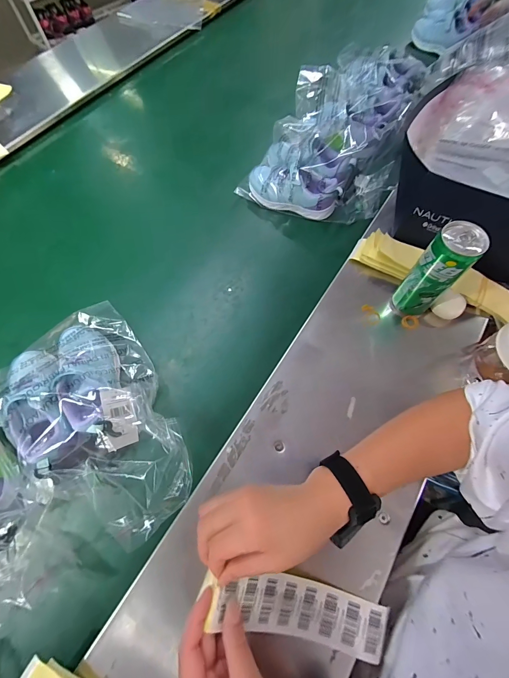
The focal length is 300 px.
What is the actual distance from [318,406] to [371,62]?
0.753m

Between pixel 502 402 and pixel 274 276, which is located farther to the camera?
pixel 274 276

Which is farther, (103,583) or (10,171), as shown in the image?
(10,171)

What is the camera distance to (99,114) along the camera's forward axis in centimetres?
71.8

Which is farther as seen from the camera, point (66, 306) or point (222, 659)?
point (66, 306)

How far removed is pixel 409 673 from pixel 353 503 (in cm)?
16.6

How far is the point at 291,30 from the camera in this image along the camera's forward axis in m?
0.872

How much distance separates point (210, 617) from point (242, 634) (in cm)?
3.2

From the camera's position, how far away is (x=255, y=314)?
507 mm

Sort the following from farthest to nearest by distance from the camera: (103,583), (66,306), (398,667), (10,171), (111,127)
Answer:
(111,127) > (10,171) > (66,306) > (103,583) > (398,667)

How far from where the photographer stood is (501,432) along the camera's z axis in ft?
0.874

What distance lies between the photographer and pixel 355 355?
47.2cm

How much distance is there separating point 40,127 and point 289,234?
2.073 ft

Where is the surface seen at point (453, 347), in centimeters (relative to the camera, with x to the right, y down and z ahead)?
(31.5, 1.4, 46.9)

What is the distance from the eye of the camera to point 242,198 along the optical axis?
61.6 centimetres

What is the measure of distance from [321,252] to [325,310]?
132mm

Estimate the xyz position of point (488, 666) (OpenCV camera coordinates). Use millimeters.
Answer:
(182, 255, 231)

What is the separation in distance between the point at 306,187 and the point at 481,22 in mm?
652

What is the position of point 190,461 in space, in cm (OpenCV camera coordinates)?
(-8.1, 15.6, 37.9)

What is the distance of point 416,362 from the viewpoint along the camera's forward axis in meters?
0.475

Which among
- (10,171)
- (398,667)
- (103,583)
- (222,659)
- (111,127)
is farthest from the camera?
(111,127)

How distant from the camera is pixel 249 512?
0.880 ft

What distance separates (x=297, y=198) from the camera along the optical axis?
1.852ft
